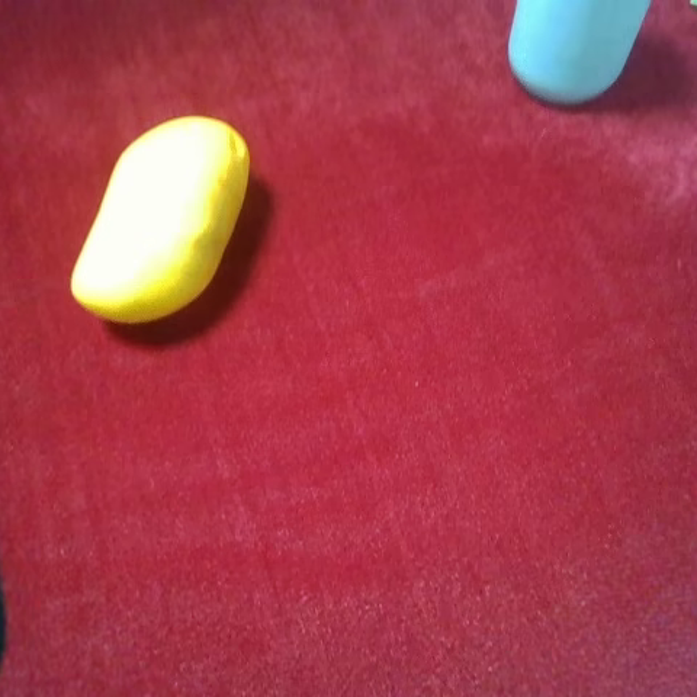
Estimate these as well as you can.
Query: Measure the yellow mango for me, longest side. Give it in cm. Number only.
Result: 11.2
